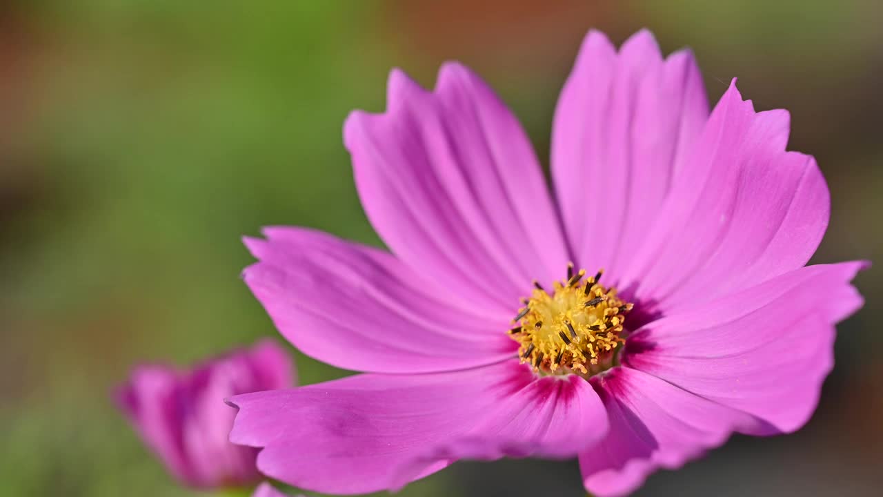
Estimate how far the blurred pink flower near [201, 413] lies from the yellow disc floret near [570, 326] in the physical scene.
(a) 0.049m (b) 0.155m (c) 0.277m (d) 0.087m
a
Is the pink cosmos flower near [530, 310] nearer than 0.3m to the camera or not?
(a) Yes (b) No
a
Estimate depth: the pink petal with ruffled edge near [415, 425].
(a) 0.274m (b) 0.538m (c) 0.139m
c
